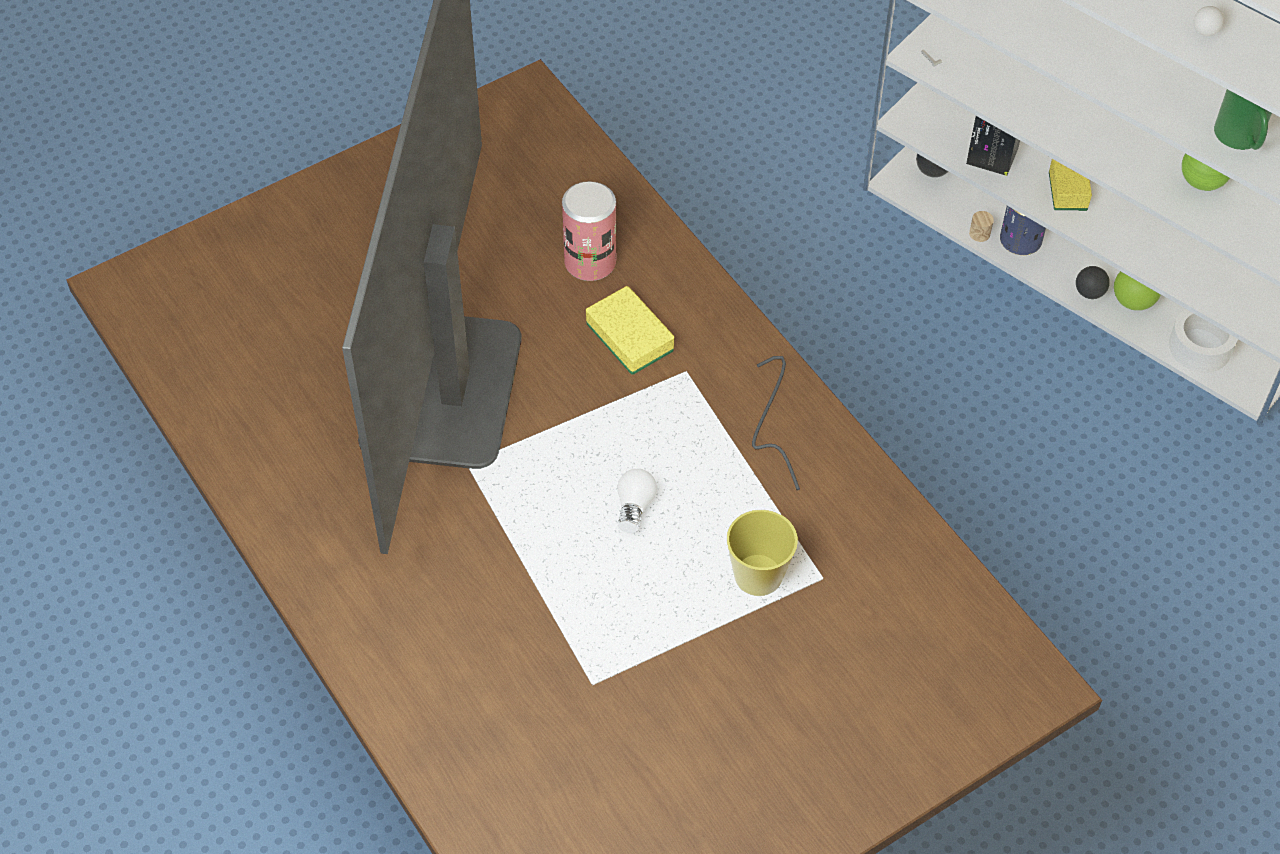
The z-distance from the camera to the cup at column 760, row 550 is 2.4 m.
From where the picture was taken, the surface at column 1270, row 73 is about 3.0 m away.
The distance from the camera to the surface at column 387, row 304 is 2.1 m.
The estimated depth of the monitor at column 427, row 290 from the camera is 2.3 m.
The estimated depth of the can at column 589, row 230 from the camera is 2.6 m.
